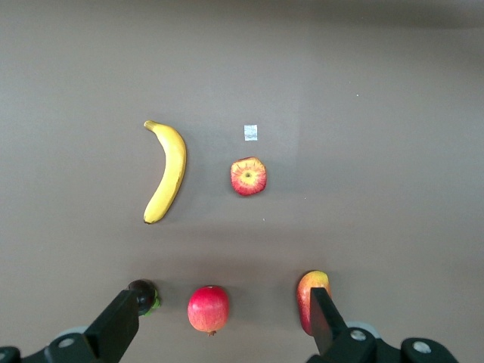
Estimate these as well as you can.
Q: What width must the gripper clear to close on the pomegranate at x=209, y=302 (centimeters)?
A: Approx. 7.2 centimeters
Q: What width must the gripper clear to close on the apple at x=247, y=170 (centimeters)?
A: Approx. 6.1 centimeters
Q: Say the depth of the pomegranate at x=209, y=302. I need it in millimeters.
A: Approx. 514 millimeters
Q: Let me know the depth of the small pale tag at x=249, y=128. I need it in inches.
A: Approx. 22.0 inches
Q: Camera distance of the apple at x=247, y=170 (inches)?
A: Approx. 19.8 inches
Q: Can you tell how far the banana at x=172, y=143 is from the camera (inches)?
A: Approx. 20.8 inches
